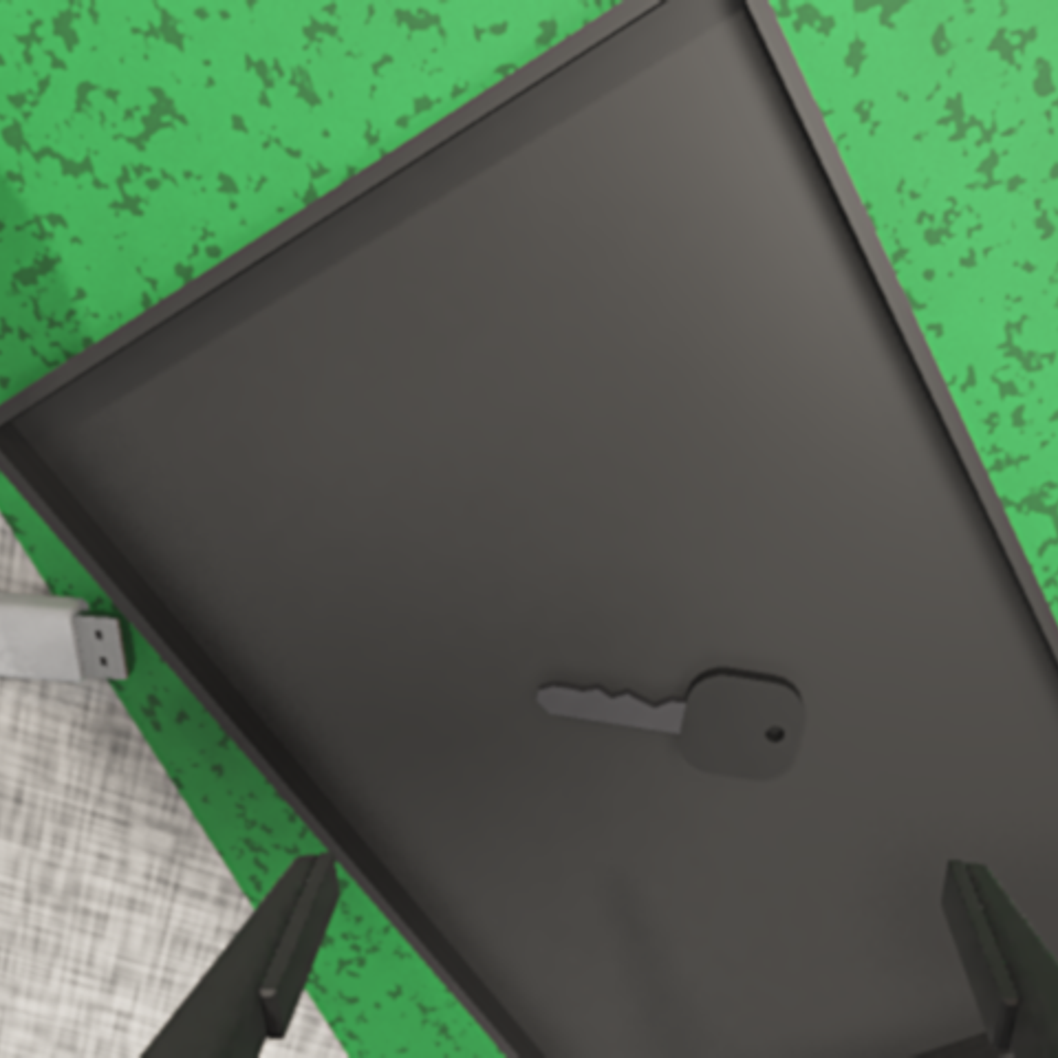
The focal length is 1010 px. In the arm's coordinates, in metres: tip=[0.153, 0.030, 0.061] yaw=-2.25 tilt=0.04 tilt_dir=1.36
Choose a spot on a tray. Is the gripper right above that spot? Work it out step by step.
Tray: at (618, 501)
Going straight down, the gripper lands at: (660, 570)
Error right in the image ≈ -0.008 m
Error up in the image ≈ 0.014 m
Image right, in the arm's axes = (cos(yaw), sin(yaw)) = (cos(-2.25), sin(-2.25)) = (-0.628, -0.778)
Image up, in the arm's axes = (-sin(yaw), cos(yaw)) = (0.778, -0.628)
Move = error right * image right + error up * image up = -0.008 * (-0.628, -0.778) + 0.014 * (0.778, -0.628) = (0.016, -0.003) m
Target = tip + move = (0.153, 0.030) + (0.016, -0.003) = (0.169, 0.027) m
Distance to move = sqrt(0.016^2 + (-0.003)^2) = 0.016 m
Lined up (within 0.02 m)? 0.016 < 0.02, so yes
